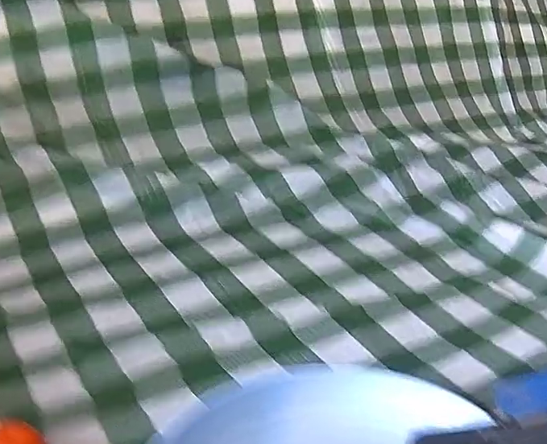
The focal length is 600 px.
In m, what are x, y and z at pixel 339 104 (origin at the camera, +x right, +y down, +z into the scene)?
(0.085, -0.152, 0.755)

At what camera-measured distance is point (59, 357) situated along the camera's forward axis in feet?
1.242

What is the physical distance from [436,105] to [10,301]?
632 millimetres

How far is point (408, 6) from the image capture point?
0.817m

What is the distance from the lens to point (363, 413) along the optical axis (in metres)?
0.320

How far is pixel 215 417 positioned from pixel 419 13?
71.1 centimetres

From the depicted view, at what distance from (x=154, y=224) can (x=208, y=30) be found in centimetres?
25.9

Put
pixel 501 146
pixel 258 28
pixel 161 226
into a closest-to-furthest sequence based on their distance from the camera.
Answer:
1. pixel 161 226
2. pixel 258 28
3. pixel 501 146

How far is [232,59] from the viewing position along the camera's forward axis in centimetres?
69.2

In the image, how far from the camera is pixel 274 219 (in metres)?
0.582

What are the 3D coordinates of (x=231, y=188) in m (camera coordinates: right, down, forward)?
(-0.041, -0.033, 0.591)

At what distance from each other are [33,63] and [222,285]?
31.8cm

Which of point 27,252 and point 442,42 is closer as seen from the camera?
point 27,252

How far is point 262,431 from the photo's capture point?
311mm

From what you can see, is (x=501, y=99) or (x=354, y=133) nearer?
(x=354, y=133)

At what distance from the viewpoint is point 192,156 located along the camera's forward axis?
632mm

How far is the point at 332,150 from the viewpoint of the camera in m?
0.679

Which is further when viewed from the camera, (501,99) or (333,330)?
(501,99)

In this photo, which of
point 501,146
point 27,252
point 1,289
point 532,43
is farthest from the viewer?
point 532,43

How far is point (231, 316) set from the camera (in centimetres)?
43.3

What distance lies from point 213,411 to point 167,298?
0.533 ft

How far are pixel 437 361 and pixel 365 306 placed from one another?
0.262ft

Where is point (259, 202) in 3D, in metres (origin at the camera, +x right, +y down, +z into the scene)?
(-0.013, -0.020, 0.589)
